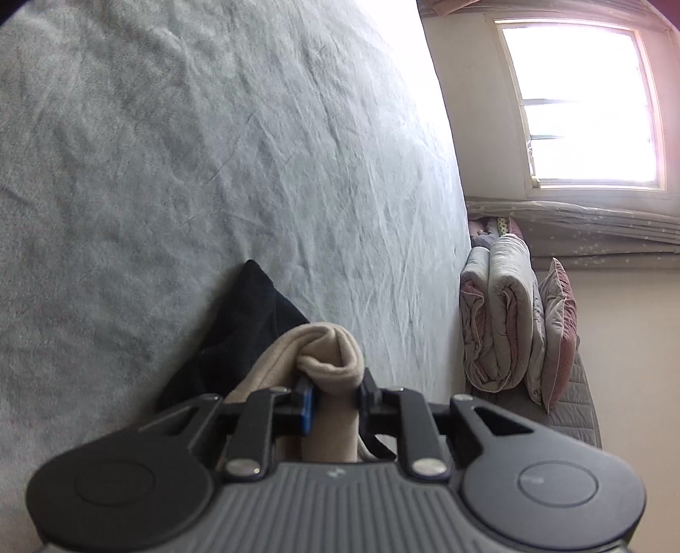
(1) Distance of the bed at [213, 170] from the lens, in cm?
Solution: Roughly 16.5 cm.
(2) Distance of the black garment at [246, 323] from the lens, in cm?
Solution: Roughly 17.2 cm.
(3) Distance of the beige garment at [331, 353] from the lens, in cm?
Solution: Roughly 14.2 cm.
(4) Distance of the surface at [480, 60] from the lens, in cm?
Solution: Roughly 164.4 cm.
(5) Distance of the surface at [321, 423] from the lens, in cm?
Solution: Roughly 12.7 cm.
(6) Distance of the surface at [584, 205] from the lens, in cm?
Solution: Roughly 179.9 cm.
